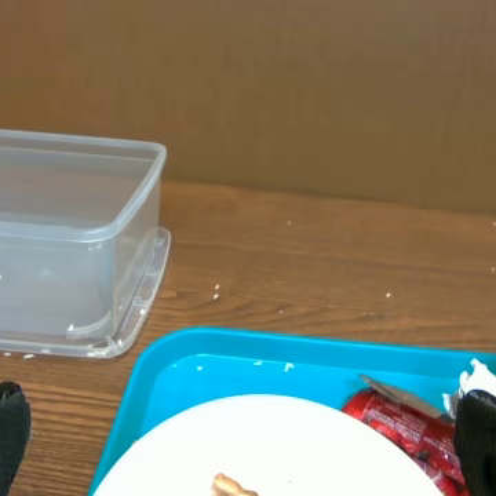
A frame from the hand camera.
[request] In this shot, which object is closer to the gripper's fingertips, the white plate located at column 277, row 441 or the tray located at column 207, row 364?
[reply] the white plate
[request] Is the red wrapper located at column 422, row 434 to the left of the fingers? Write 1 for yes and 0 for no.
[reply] 0
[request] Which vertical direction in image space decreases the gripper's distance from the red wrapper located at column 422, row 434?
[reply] down
